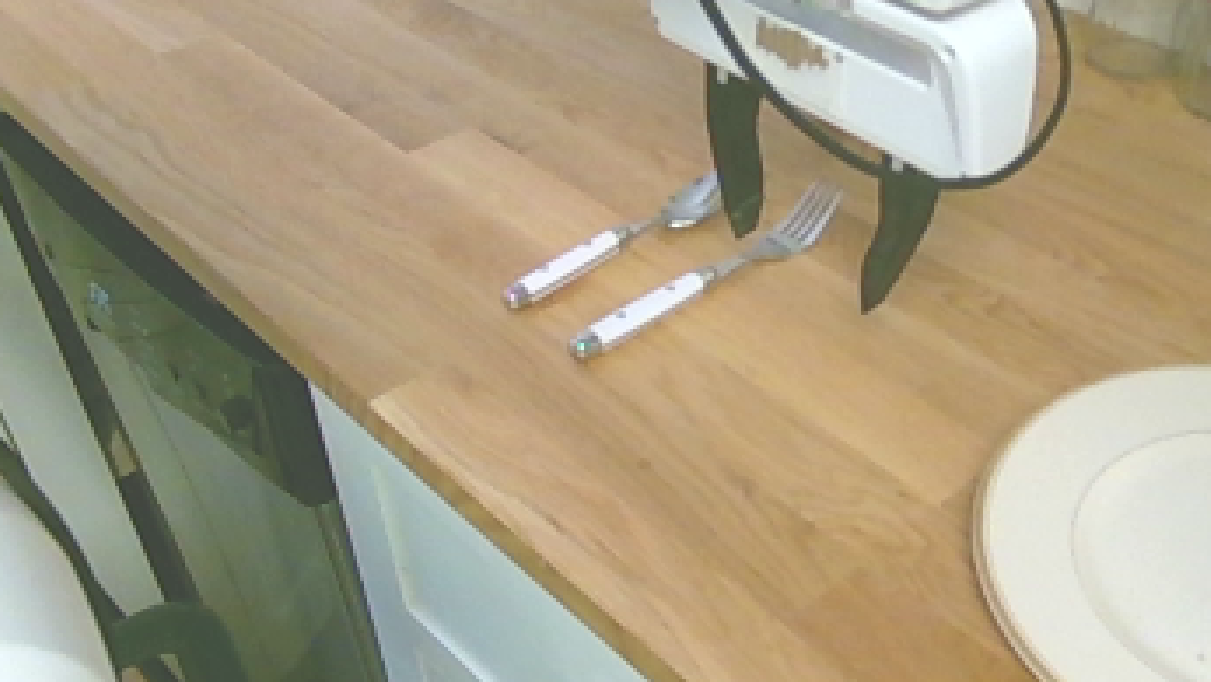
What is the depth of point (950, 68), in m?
0.542
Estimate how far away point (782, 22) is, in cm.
60.1
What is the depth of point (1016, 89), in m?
0.554
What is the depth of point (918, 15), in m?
0.534
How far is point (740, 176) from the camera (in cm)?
67.9
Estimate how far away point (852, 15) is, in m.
0.574
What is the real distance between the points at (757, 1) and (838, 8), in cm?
4.6
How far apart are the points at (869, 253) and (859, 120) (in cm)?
7.0
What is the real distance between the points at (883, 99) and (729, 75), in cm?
10.2
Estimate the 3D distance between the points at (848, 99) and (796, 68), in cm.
3.1
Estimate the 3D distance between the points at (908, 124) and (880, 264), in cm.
8.3
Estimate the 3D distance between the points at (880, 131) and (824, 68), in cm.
3.7
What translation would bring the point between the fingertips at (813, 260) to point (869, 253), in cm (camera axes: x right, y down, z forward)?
2.5, 0.0, -4.8
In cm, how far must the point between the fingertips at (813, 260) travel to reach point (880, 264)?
5.8
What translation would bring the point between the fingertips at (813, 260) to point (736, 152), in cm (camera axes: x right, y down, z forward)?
-3.8, -5.2, -1.4
